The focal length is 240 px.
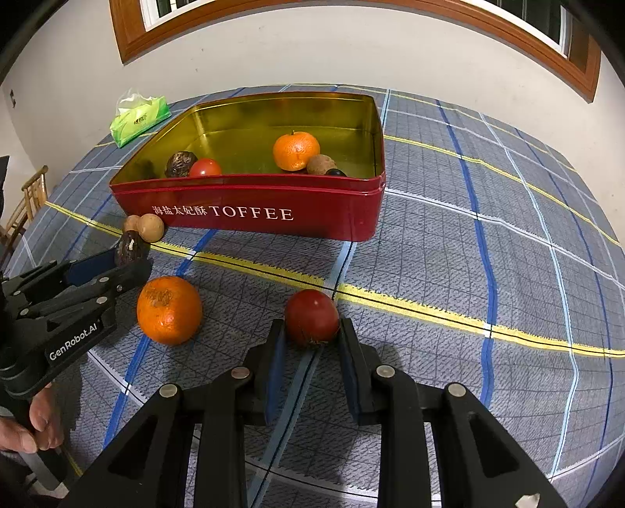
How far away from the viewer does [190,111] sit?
238 mm

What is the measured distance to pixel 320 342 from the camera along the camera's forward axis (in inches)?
4.37

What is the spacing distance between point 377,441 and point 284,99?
324mm

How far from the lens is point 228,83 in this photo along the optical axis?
0.519m

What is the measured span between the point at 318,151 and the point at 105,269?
0.212 metres

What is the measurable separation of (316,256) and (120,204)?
7.39 inches

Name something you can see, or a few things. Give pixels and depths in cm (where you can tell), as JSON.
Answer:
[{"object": "wooden chair", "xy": [31, 195]}, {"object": "dark red fruit", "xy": [311, 319], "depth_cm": 11.0}, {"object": "blemished orange", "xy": [168, 310], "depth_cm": 10.8}]

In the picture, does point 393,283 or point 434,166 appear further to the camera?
point 434,166

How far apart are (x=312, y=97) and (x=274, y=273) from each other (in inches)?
8.45

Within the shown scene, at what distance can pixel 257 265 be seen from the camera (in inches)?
6.06

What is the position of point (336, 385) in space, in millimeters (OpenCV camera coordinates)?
(13, 62, 112)

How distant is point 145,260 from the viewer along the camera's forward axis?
0.493ft

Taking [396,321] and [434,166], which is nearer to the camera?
[396,321]

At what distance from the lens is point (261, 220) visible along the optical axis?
0.523ft

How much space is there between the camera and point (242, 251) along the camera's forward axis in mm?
161

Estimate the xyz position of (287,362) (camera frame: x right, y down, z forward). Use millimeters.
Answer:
(-13, 51, 119)

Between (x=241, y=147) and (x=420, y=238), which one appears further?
(x=241, y=147)

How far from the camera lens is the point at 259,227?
0.166 metres
